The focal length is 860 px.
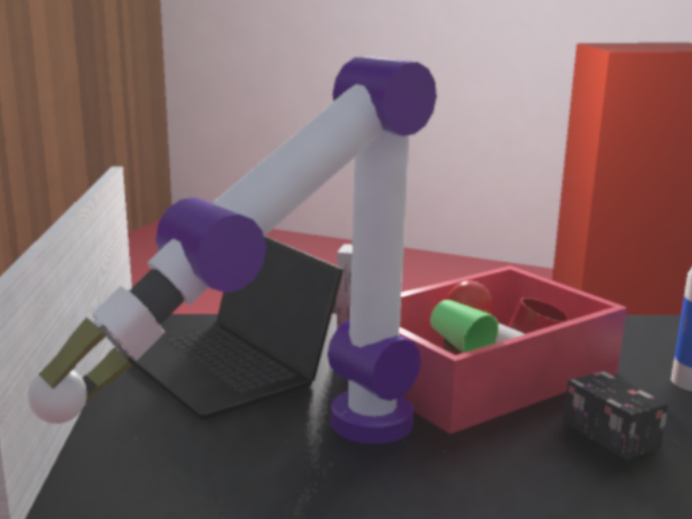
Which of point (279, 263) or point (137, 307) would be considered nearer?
point (137, 307)

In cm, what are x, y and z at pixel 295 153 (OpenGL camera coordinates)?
(-6.3, 13.0, -106.7)

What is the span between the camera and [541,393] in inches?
55.24

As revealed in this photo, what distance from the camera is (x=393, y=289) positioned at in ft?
4.003

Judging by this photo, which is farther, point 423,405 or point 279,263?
point 279,263

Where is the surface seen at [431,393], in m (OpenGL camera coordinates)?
(0.128, -0.204, -1.320)

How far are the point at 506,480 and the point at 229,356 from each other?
21.75 inches

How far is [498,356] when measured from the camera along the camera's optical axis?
4.316ft

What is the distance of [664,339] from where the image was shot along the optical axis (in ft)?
5.425

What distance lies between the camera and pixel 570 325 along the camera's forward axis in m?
1.399

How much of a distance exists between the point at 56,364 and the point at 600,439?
0.783 meters

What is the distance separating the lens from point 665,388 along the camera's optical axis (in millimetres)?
1462

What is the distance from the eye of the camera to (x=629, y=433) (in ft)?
4.032

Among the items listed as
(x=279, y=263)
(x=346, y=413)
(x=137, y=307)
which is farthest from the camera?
(x=279, y=263)

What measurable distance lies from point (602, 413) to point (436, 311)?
0.952 feet

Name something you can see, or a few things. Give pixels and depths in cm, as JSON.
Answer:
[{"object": "laptop", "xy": [251, 338], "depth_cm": 157.4}, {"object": "ball", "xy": [56, 398], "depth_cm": 93.4}, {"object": "cup", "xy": [459, 323], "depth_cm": 134.2}]

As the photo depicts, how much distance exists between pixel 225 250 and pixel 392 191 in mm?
281

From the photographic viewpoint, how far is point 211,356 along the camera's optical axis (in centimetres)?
151.3
